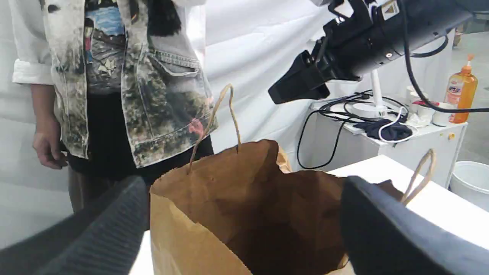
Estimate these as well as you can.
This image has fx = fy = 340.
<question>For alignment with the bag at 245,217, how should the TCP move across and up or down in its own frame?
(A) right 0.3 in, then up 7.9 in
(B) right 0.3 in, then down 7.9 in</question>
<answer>(B)</answer>
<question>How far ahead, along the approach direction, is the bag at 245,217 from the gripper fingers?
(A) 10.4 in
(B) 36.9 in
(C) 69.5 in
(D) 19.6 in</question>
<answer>(A)</answer>
